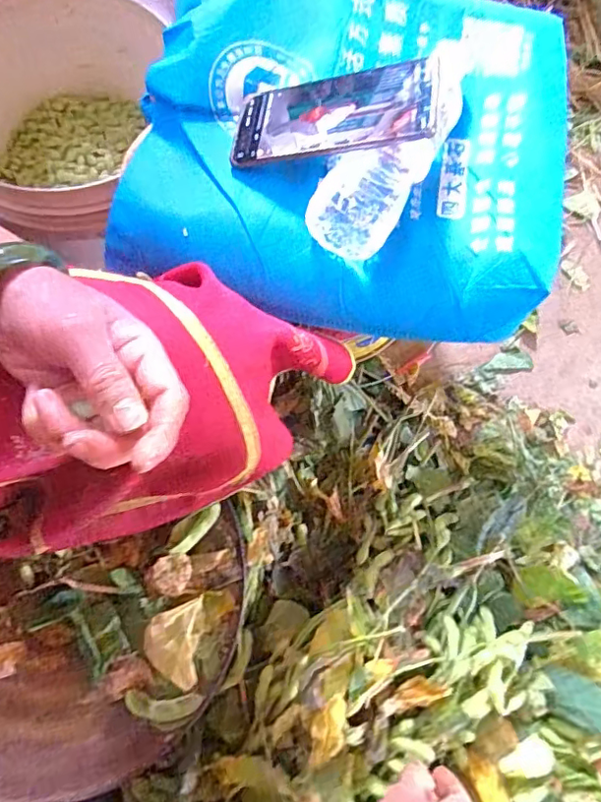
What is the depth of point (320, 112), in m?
0.425
